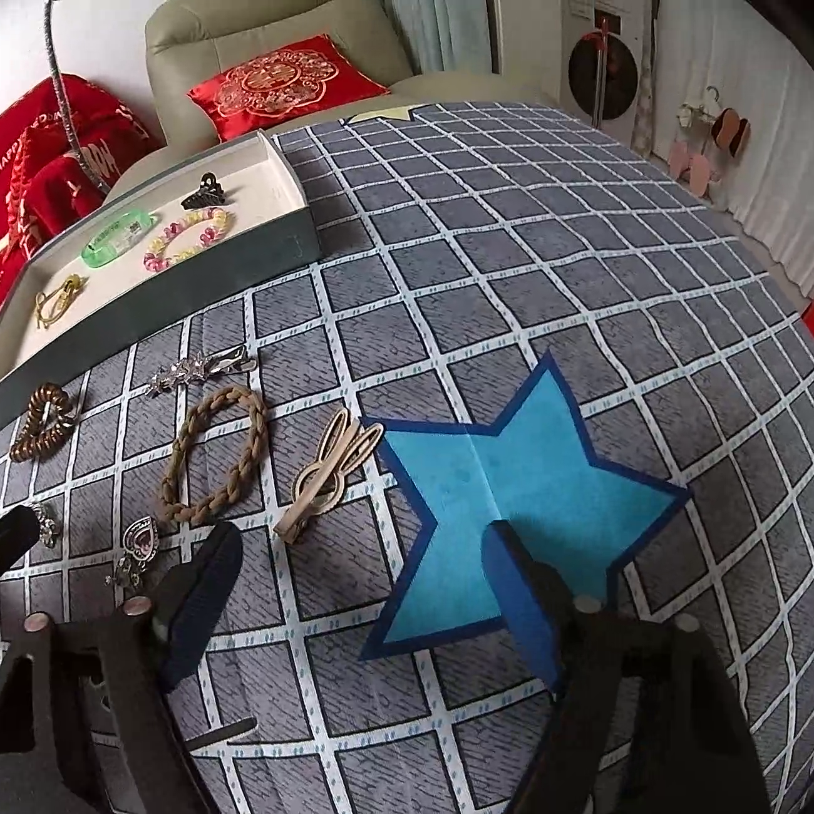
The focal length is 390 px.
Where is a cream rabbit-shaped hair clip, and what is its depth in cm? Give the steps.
Position in the image: (344, 448)
Opposite edges: (283, 539), (359, 424)
Span in the image = √((359 − 283)² + (539 − 424)²) = 138 px
True span ≈ 5.2 cm
Distance from the camera = focal length × true span ÷ span in the image = 390 × 5.2 ÷ 138 = 14.7 cm
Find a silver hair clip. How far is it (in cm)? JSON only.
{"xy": [201, 365], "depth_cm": 16.8}
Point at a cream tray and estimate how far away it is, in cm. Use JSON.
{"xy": [125, 303], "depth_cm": 17.5}
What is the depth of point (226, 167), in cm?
29.3
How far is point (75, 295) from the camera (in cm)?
24.6
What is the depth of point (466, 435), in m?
0.140
